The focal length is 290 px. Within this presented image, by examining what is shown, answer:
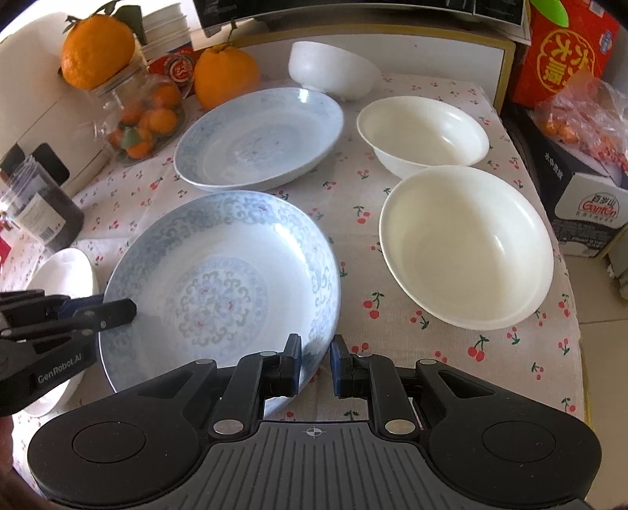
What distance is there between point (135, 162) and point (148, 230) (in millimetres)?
216

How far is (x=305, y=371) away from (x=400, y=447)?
8.6 cm

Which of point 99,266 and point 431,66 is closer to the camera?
point 99,266

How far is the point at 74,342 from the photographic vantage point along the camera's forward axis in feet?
0.35

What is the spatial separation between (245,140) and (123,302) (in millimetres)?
227

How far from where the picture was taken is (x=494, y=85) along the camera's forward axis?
13.68 inches

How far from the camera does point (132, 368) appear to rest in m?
0.15

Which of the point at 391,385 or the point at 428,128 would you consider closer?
the point at 391,385

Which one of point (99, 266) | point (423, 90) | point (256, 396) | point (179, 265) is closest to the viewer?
point (256, 396)

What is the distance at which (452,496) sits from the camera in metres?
0.04

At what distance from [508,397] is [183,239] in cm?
21.2

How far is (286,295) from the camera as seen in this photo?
179mm

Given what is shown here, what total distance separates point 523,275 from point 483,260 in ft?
0.13

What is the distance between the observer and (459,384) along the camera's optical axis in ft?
0.24

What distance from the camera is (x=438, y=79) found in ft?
1.13

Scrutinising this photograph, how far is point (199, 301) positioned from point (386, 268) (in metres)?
0.13

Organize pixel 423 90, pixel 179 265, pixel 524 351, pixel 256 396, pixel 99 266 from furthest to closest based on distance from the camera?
pixel 423 90 → pixel 99 266 → pixel 179 265 → pixel 524 351 → pixel 256 396

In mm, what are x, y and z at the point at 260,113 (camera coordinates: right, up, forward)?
(-68, 194, 321)

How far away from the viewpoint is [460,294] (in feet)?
0.61

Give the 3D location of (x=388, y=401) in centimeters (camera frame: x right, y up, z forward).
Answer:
(1.8, -3.3, 6.7)

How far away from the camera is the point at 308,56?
25.4 cm

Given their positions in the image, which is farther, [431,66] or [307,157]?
[431,66]

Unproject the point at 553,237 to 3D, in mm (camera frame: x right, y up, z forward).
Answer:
(204, 29, 189)
